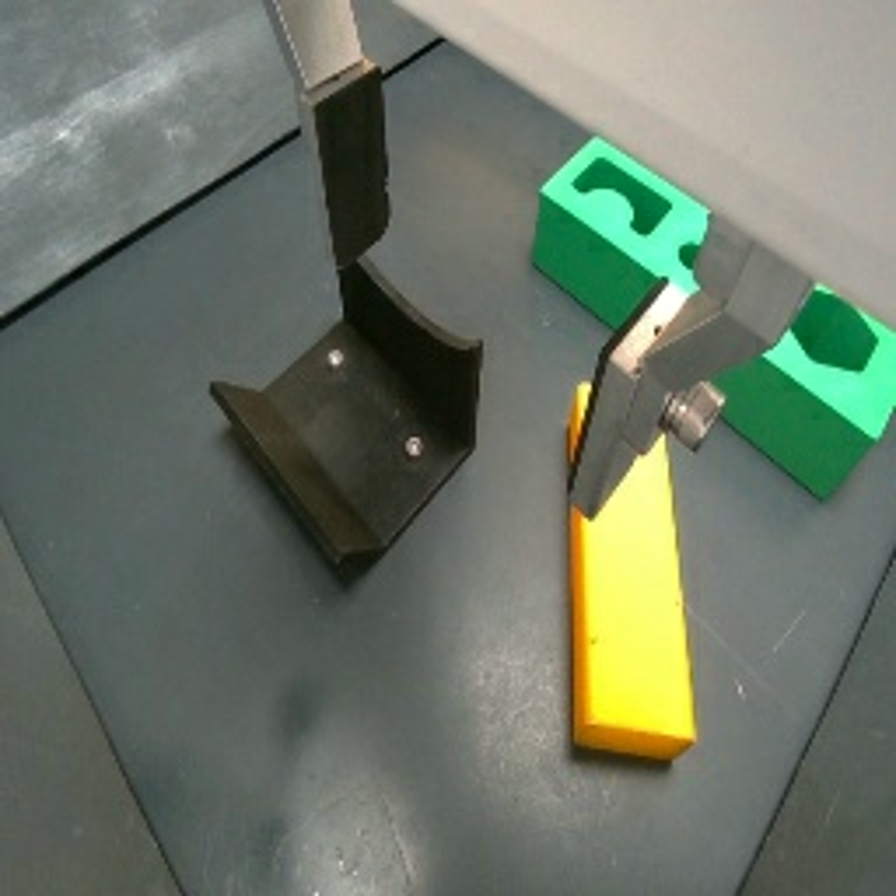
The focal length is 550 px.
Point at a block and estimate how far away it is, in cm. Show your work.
Location: (631, 691)
Edge pixels: (571, 601), (680, 598)
Apparent size = √((680 − 571)² + (601 − 598)²) = 109 px
Real size ≈ 5.2 cm
Depth = focal length × real size / apparent size = 550 × 5.2 / 109 = 26.2 cm
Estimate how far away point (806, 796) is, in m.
0.247
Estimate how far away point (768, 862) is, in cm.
23.8
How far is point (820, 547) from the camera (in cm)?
31.5
